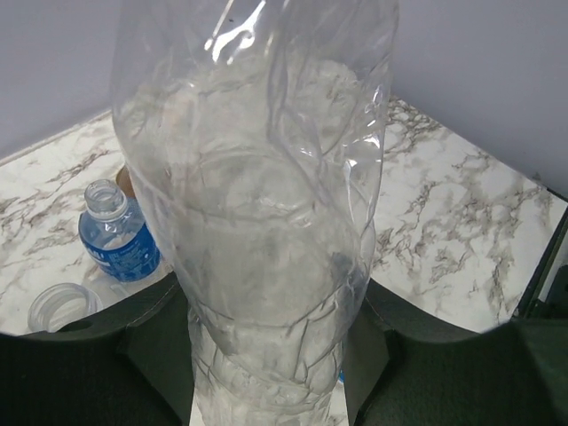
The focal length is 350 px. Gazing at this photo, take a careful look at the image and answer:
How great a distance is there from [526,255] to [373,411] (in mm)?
607

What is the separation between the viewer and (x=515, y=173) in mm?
661

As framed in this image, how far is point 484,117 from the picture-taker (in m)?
0.69

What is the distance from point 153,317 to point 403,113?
0.73 m

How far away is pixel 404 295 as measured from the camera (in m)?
0.49

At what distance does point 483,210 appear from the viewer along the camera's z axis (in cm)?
59.9

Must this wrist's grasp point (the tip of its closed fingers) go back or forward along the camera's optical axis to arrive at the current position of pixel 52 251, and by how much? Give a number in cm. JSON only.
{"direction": "forward", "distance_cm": 31.5}

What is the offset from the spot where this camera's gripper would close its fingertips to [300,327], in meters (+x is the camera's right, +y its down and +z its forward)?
(0.010, 0.007, -0.069)

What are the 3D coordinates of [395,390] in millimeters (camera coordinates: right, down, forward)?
(20, 31, 62)

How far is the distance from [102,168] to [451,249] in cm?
56.7

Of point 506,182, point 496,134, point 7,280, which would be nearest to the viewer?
point 7,280

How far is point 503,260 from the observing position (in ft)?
1.79

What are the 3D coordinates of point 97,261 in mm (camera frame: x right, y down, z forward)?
(-174, 40, 317)

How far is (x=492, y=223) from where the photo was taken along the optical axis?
1.923 ft

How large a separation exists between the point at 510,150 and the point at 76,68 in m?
0.81

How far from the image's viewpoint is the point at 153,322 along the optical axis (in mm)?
82

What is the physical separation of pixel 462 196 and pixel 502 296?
185 millimetres

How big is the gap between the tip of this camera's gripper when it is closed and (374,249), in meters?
0.40

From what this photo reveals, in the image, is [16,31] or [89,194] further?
[16,31]

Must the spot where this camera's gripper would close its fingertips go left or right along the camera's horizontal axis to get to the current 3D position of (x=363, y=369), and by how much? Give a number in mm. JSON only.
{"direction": "right", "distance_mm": 26}

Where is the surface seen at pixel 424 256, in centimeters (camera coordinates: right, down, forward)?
(21.2, 5.9, 53.3)

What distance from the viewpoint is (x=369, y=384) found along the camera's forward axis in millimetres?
79

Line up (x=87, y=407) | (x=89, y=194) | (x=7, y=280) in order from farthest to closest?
(x=7, y=280) > (x=89, y=194) > (x=87, y=407)

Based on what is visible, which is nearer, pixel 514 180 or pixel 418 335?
pixel 418 335

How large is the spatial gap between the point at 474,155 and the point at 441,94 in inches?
5.96

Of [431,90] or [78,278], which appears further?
[431,90]

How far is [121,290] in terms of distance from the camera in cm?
37.3
